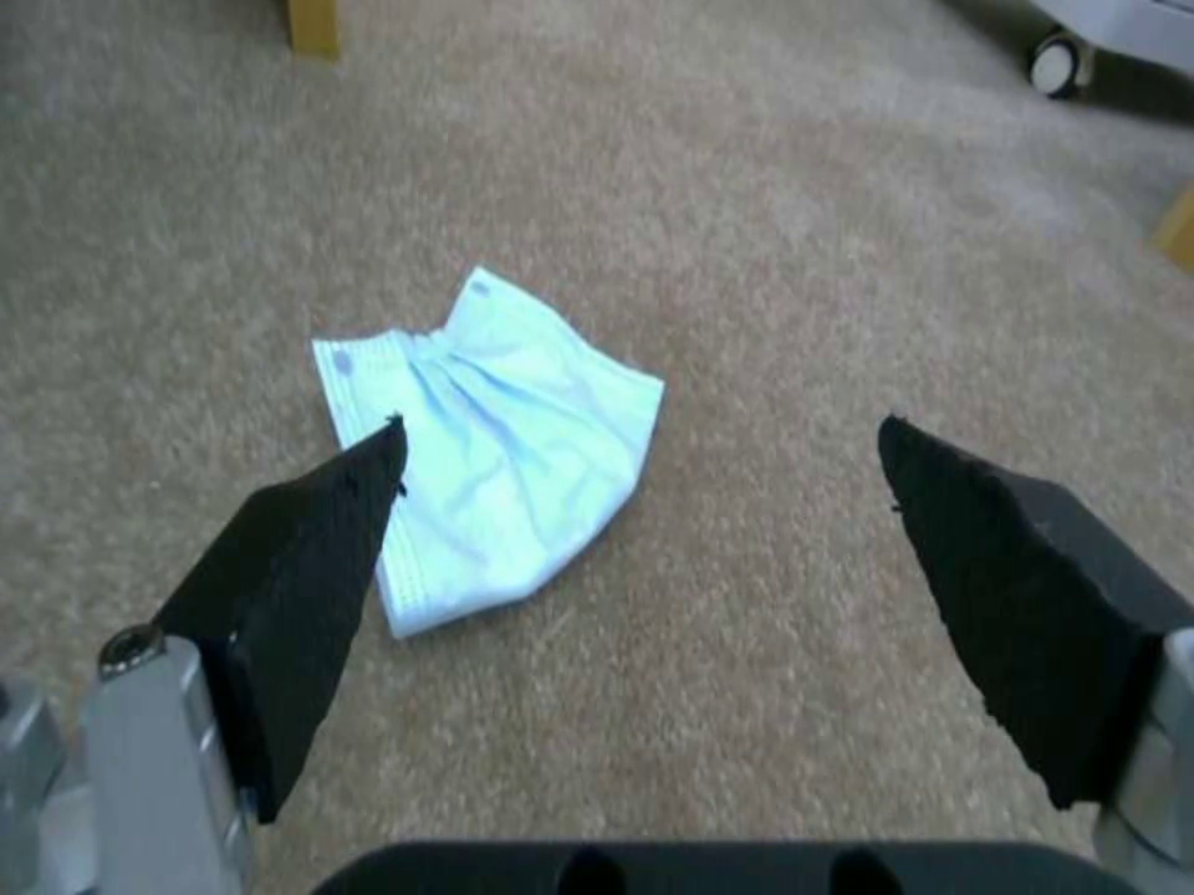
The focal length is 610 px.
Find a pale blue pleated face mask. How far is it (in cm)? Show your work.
Pixel: (529, 426)
Endpoints: (458, 299), (550, 577)
Span in the image = √((550 - 458)² + (577 - 299)²) = 293 px
True span ≈ 10.2 cm
Distance from the camera = focal length × true span / span in the image = 610 × 10.2 / 293 = 21.2 cm
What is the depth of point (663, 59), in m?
0.49
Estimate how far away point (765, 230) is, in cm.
38.6
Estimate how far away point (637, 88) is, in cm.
44.3
